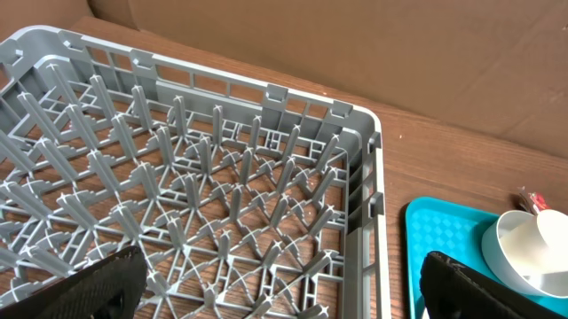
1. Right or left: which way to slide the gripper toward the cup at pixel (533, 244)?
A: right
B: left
A
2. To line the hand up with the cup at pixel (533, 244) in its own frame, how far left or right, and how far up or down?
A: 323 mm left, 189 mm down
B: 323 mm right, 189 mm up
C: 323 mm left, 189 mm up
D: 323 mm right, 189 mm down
D
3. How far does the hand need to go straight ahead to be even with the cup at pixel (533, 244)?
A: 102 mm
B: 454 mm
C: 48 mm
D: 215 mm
D
